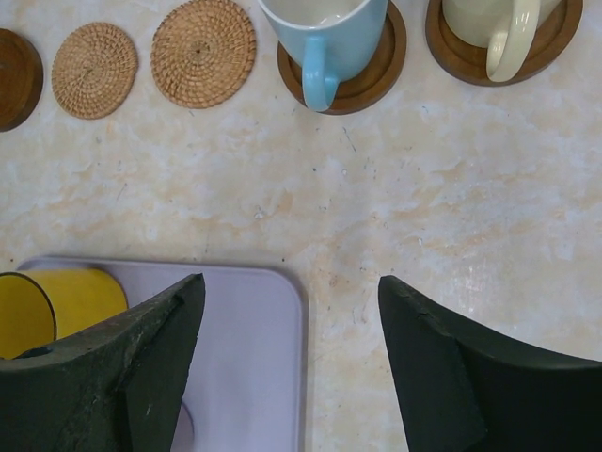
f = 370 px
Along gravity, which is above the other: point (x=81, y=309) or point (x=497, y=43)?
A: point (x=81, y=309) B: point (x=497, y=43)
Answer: A
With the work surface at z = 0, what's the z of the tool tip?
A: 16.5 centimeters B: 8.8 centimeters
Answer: A
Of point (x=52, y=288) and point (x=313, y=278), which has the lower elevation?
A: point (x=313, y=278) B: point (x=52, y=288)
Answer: A
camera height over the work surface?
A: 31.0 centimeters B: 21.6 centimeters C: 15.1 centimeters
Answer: A
